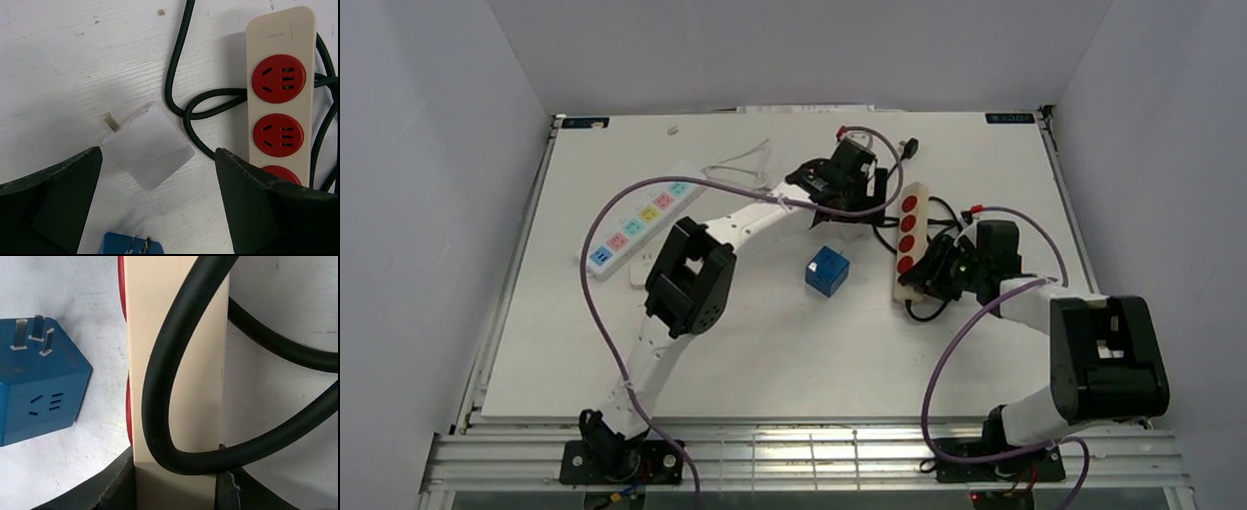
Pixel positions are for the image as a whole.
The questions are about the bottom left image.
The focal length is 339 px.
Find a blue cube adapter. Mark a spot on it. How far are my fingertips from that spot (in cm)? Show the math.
Where the fingertips would meet: at (179, 451), depth ~ 14.9 cm
Blue cube adapter: at (26, 386), depth ~ 19.9 cm
Forward = object depth - fingertip depth = 19.9 - 14.9 = 5.0 cm
Right of the fingertips ~ -9.3 cm
Down from the fingertips ~ -3.2 cm
Distance = sqrt(forward**2 + right**2 + down**2) = sqrt(5.0**2 + (-9.3)**2 + (-3.2)**2) = 11.0 cm
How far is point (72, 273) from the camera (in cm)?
21.7
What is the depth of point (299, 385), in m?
0.132
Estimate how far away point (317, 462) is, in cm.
13.4
